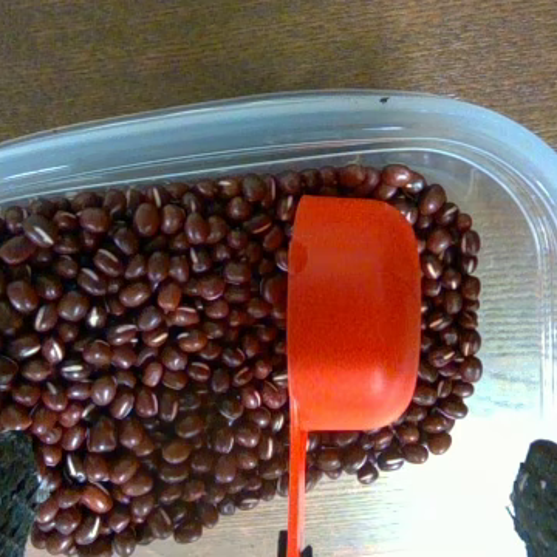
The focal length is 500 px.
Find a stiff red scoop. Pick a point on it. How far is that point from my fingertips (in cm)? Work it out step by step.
Where the fingertips would meet: pixel (282, 461), depth ≈ 9.5 cm
Stiff red scoop: pixel (353, 316), depth ≈ 10.4 cm
Ahead = object depth - fingertip depth = 10.4 - 9.5 = 0.9 cm
Right of the fingertips ≈ 1.5 cm
Down from the fingertips ≈ -2.7 cm
Straight-line distance = √(ahead² + right² + down²) = √(0.9² + 1.5² + (-2.7)²) = 3.2 cm
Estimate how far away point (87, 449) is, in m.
0.124
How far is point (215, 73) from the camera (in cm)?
16.2
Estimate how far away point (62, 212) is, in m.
0.115
